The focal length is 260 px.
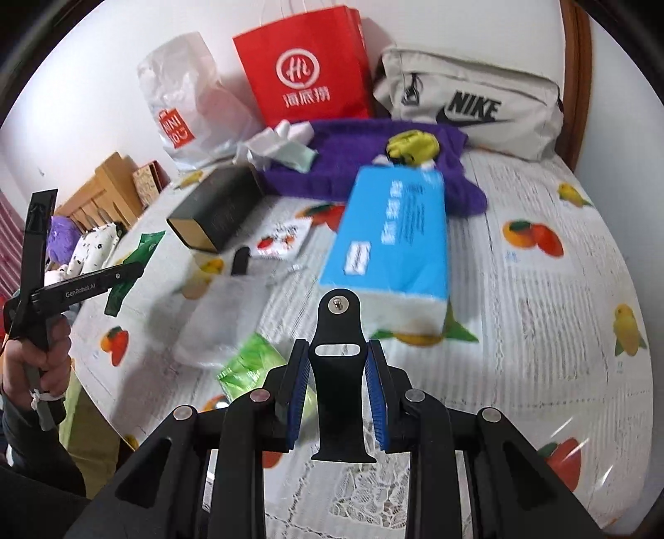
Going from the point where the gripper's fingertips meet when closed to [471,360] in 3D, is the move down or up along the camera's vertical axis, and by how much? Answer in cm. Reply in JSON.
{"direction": "down", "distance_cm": 2.3}

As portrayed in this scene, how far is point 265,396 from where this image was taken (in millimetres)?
74

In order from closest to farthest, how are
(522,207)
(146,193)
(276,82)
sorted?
(522,207) → (276,82) → (146,193)

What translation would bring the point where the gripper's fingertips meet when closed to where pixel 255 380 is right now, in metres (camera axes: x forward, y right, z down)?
(0.038, -0.060, 0.034)

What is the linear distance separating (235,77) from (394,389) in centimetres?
71.4

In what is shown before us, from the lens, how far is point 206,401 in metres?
0.185

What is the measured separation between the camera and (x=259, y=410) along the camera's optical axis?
0.068 meters

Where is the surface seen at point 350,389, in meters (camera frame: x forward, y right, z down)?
(0.108, 0.006, 0.048)

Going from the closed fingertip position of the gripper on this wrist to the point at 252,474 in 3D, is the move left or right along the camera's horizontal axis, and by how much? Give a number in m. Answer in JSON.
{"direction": "left", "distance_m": 0.020}

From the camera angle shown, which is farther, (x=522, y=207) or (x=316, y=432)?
(x=522, y=207)

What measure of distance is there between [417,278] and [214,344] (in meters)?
0.189

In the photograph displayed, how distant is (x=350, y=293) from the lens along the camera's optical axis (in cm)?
13.1

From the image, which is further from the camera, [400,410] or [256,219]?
[256,219]

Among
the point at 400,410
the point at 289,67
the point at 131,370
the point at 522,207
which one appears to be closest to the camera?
the point at 400,410

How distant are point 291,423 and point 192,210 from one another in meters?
0.283

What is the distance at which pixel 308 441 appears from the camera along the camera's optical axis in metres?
0.157

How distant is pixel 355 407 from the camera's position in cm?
10.5

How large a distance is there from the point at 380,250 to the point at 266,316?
12.2 cm

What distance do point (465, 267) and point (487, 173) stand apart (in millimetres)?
196

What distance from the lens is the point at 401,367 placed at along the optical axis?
179 millimetres

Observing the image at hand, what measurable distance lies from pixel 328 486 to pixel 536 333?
0.664 ft

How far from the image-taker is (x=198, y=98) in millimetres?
345

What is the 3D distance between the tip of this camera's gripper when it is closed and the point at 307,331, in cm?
8.7

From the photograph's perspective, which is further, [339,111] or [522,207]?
[339,111]

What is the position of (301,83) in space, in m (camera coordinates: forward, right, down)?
(0.374, -0.069, -0.377)

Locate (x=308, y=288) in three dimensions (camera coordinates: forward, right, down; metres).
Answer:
(0.241, -0.028, 0.006)

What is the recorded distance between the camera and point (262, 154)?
313mm
